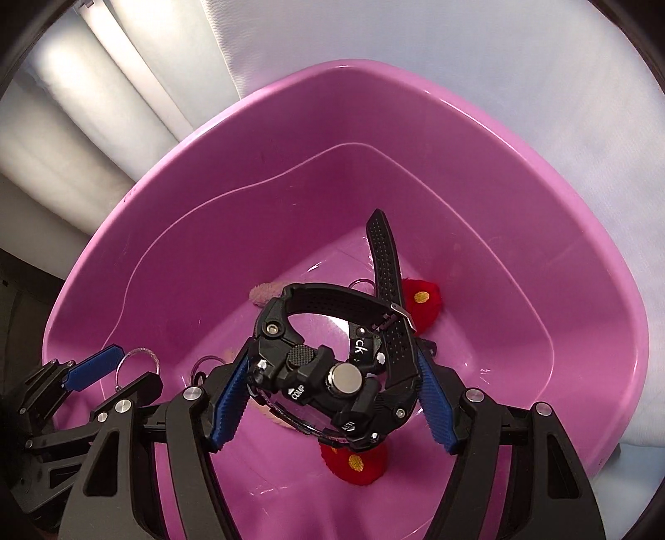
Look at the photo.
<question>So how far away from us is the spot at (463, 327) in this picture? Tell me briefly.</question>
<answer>Looks like 215 mm.</answer>
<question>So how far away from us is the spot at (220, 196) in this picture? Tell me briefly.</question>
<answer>Looks like 153 mm.</answer>
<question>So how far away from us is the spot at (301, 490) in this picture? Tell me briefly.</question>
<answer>Looks like 208 mm.</answer>
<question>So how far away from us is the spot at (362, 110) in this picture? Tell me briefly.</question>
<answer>Looks like 134 mm.</answer>
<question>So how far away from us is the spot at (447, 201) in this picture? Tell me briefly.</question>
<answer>Looks like 139 mm.</answer>
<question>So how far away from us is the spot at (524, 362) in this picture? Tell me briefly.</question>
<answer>Looks like 131 mm.</answer>
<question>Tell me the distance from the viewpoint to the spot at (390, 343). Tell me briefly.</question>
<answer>111 mm.</answer>
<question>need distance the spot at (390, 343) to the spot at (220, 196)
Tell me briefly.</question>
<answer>Approximately 139 mm.</answer>
